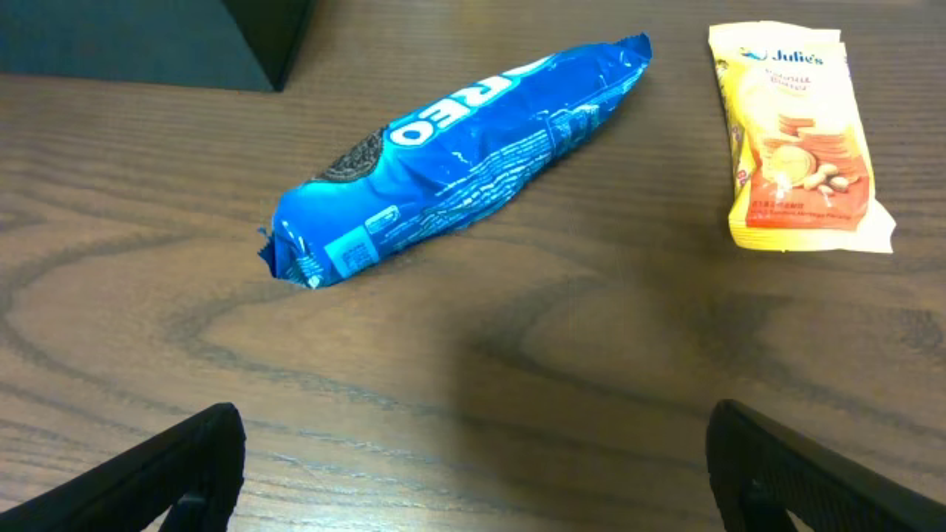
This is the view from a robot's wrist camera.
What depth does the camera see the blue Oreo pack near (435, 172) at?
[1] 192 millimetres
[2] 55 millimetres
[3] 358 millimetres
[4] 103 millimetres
1
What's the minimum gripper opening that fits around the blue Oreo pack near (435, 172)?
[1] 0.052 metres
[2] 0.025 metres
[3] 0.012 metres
1
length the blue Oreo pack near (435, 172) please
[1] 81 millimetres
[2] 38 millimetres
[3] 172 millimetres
3
